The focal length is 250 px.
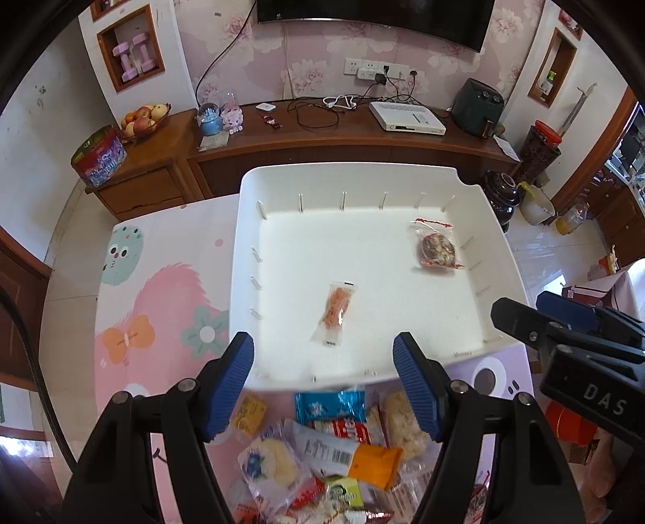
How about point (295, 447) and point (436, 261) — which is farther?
point (436, 261)

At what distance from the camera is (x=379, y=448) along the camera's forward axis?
0.607ft

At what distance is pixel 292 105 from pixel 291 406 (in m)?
1.236

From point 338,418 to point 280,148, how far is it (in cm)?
95.0

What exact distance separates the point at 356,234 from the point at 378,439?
25.9cm

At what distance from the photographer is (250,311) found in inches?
9.79

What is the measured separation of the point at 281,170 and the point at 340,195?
9.0cm

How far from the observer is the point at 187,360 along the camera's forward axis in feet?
0.849

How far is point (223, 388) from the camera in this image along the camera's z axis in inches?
2.88

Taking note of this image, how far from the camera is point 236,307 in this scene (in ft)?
0.687

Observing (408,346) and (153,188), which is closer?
(408,346)

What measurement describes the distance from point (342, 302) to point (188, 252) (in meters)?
0.226

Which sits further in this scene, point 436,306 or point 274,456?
point 436,306

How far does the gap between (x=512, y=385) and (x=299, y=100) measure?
1343 millimetres

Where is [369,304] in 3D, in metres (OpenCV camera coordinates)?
(0.059, 0.037, 0.292)

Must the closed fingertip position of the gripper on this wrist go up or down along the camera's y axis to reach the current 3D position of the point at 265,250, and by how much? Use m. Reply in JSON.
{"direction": "up", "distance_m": 0.065}

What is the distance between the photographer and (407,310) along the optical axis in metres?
0.289

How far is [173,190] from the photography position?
82.9cm

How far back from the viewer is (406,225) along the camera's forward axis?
0.344m

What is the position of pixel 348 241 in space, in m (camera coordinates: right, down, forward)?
(0.037, -0.042, 0.329)

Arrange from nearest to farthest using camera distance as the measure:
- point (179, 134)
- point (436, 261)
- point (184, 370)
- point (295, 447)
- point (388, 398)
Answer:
point (295, 447), point (388, 398), point (184, 370), point (436, 261), point (179, 134)

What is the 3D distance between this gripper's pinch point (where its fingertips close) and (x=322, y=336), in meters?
0.148

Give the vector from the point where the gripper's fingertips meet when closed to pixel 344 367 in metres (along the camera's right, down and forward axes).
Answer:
(0.027, 0.069, 0.128)

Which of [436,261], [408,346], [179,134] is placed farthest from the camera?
[179,134]

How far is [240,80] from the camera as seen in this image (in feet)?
2.874

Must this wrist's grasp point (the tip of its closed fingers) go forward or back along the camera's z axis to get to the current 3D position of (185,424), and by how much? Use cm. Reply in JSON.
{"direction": "back", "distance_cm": 7.9}

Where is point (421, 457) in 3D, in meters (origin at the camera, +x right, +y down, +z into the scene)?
(0.098, 0.180, 0.178)
